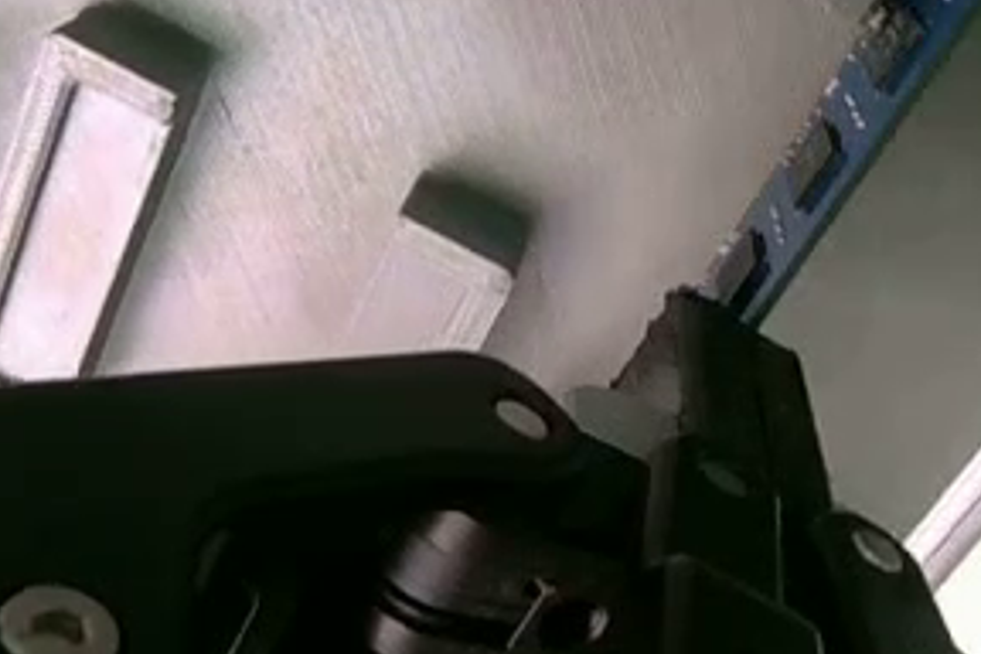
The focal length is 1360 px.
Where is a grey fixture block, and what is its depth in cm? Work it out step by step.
Pixel: (103, 120)
Endpoints: (0, 183), (142, 230)
Size in pixels = √((142 - 0)² + (230 - 183)²) = 150 px
Real size ≈ 1.8 cm
Depth = focal length × real size / size in pixels = 1360 × 1.8 / 150 = 16.3 cm
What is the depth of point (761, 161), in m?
0.179
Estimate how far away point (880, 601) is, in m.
0.121
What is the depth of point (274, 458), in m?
0.096
